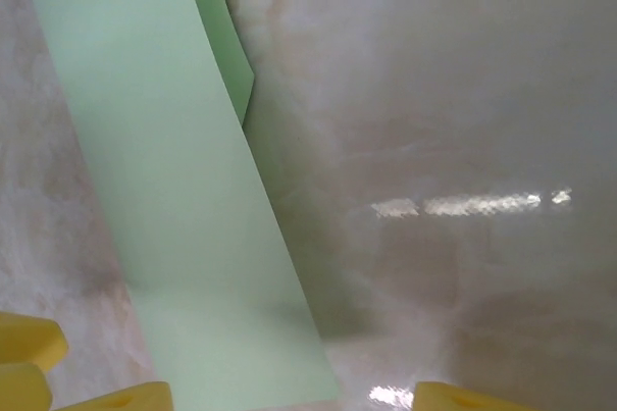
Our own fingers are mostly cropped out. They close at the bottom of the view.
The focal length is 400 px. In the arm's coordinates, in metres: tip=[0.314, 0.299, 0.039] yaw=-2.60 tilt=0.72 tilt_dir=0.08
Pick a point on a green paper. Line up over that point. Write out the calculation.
Green paper: pixel (235, 68)
Going straight down, the gripper lands at: (354, 359)
Gap right in the picture ~ -0.041 m
Gap up in the picture ~ 0.085 m
Picture right, in the arm's axes = (cos(yaw), sin(yaw)) = (cos(-2.60), sin(-2.60)) = (-0.857, -0.516)
Picture up, in the arm's axes = (-sin(yaw), cos(yaw)) = (0.516, -0.857)
Move = gap right * picture right + gap up * picture up = -0.041 * (-0.857, -0.516) + 0.085 * (0.516, -0.857) = (0.079, -0.052) m
Target = tip + move = (0.314, 0.299) + (0.079, -0.052) = (0.393, 0.247) m
Distance to move = sqrt(0.079**2 + (-0.052)**2) = 0.095 m
Lined up before moving (within 0.02 m)? 0.095 >= 0.02, so no
